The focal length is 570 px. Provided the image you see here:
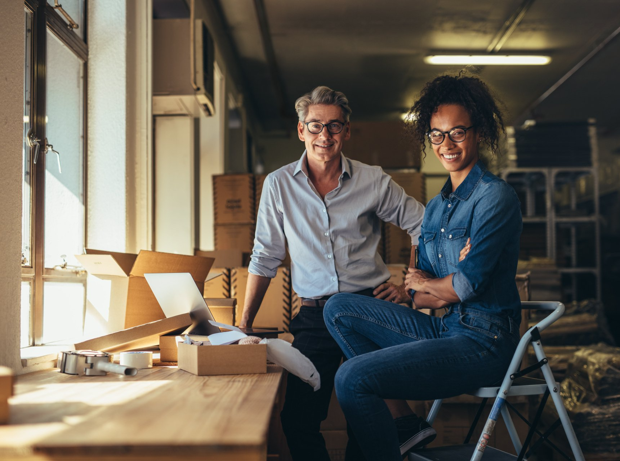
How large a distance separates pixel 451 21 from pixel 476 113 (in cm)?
444

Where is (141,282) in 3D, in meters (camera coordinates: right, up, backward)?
(-0.66, -0.20, -2.20)

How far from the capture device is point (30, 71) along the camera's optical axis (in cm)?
219

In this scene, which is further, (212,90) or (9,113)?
(212,90)

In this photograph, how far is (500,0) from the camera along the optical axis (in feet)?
17.2

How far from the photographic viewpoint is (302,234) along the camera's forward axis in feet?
7.25

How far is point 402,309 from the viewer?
184cm

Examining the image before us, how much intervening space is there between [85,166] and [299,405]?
1614 mm

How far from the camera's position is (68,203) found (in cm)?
264

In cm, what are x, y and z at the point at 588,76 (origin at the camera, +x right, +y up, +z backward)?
(379, 210, -768)

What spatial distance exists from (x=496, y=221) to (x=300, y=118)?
97 centimetres

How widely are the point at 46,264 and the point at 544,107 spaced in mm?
8509

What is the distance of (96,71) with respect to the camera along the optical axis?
9.32ft

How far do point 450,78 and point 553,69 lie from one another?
20.6 feet

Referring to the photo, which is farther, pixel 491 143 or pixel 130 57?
pixel 130 57

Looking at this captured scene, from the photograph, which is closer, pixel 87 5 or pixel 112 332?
pixel 112 332

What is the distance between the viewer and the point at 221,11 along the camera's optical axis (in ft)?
18.3

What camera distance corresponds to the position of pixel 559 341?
452 centimetres

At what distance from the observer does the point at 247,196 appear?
15.4ft

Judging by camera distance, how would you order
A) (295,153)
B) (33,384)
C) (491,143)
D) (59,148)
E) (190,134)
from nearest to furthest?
(33,384) → (491,143) → (59,148) → (190,134) → (295,153)

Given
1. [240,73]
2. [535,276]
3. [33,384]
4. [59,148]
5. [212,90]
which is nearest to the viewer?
[33,384]

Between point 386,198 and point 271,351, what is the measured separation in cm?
99

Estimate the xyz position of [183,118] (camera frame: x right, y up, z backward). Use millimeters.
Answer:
(-1057, 941, -4738)
